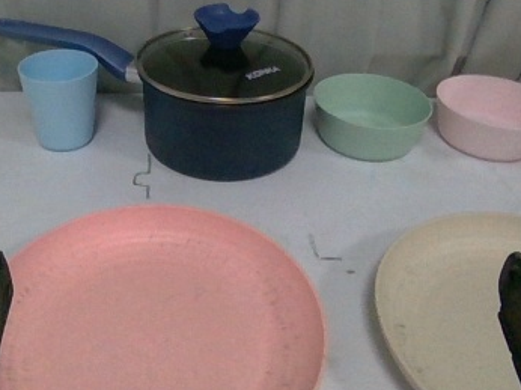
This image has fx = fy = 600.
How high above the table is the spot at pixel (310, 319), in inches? 1in
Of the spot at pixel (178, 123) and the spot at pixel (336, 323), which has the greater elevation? the spot at pixel (178, 123)
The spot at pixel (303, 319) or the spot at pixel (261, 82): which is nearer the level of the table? the spot at pixel (303, 319)
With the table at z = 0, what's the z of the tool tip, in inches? 10in
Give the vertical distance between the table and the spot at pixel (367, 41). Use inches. 4in
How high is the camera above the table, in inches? 13in
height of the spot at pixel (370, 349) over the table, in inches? 0in
